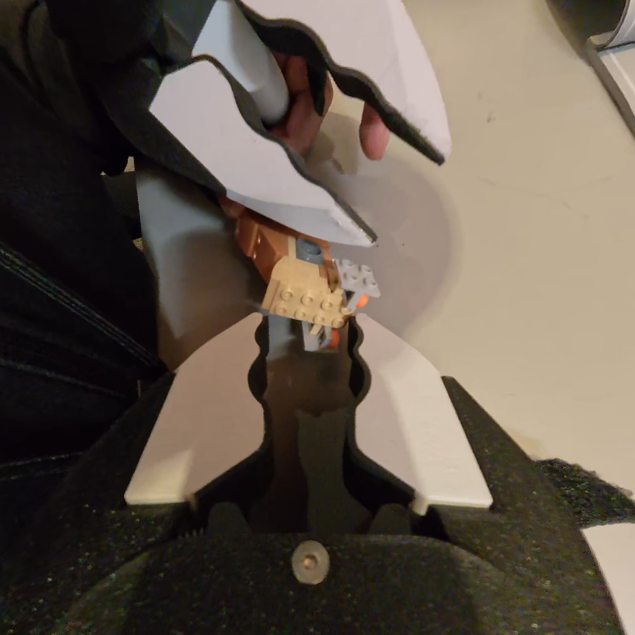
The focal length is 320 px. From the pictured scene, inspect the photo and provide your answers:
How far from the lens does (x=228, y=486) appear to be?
6.3 cm

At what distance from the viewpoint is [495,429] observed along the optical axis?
7.7 cm

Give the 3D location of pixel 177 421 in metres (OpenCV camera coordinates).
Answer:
(-0.034, 0.026, 0.075)

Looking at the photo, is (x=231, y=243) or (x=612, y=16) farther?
(x=612, y=16)

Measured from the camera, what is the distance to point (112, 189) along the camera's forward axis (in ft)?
0.834

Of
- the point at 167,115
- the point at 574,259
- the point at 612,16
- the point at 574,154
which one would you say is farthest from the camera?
the point at 612,16

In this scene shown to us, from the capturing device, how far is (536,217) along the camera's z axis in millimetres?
174

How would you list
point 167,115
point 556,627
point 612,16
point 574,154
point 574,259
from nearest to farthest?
point 556,627
point 167,115
point 574,259
point 574,154
point 612,16

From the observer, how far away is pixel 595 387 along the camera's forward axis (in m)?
0.139

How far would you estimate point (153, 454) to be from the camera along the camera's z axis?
0.220ft

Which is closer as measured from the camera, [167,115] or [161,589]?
[161,589]

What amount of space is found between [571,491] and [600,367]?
0.073 m

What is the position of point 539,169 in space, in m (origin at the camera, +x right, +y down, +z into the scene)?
(0.120, -0.079, 0.185)

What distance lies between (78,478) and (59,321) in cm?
7.1

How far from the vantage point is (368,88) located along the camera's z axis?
0.103m

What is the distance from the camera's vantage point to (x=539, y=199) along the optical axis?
6.99 inches

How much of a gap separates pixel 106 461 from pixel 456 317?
149 mm

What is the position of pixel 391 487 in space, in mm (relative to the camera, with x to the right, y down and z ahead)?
(15, 35, 64)

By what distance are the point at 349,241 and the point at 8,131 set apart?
13.1cm

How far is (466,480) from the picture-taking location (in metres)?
0.064

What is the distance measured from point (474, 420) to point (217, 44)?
157 mm
